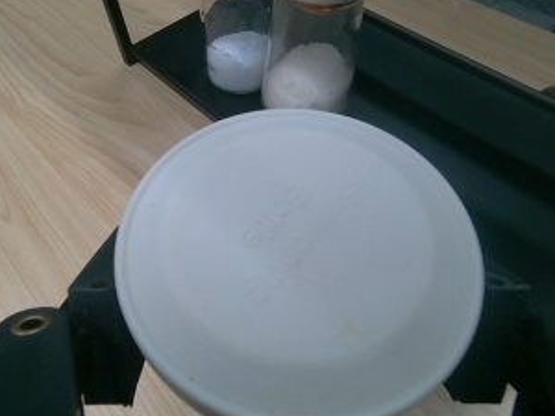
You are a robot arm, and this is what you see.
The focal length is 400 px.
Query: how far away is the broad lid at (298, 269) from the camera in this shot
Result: Roughly 7.2cm.
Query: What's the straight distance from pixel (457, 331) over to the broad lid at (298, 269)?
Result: Roughly 2.7cm.
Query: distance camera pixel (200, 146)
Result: Roughly 8.5cm.
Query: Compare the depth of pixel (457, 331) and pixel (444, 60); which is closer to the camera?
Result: Pixel (457, 331).
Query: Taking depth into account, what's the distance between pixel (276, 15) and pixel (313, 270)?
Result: Roughly 21.4cm.
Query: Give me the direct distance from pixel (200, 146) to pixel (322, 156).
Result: Roughly 2.6cm.
